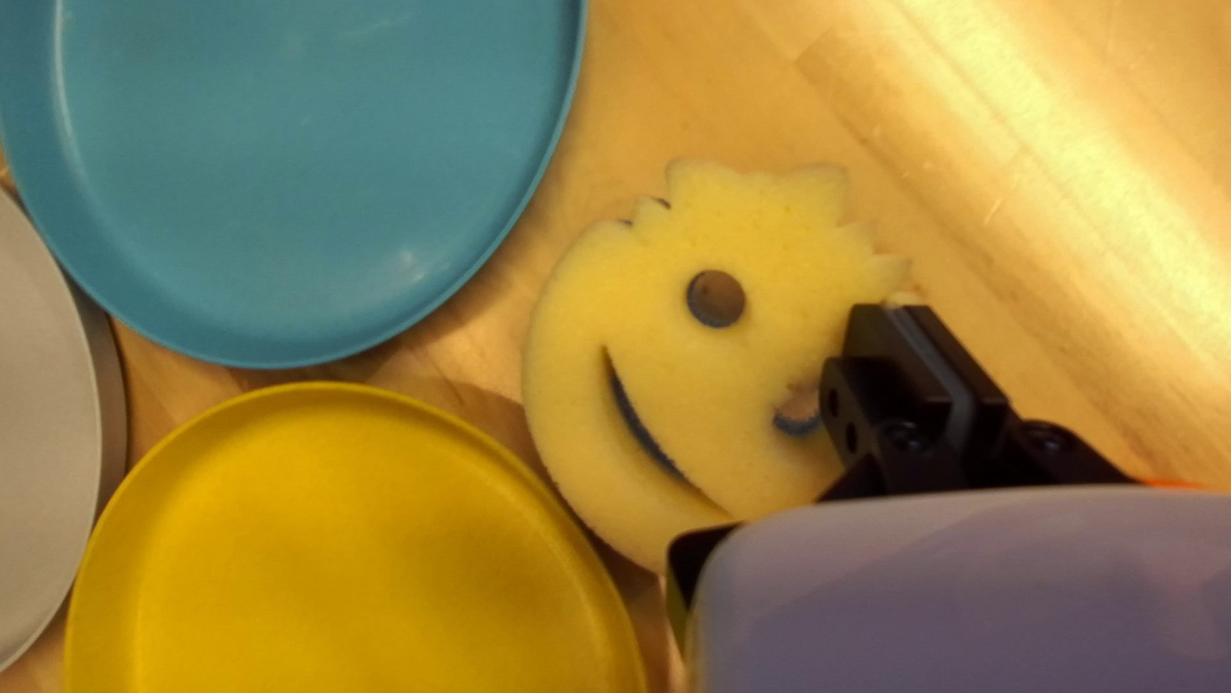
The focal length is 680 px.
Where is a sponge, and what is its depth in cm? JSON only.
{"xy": [679, 373], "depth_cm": 16.3}
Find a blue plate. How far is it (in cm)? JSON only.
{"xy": [295, 154], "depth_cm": 27.6}
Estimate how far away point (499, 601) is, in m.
0.269
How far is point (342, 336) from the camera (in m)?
0.270
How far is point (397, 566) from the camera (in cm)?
27.7
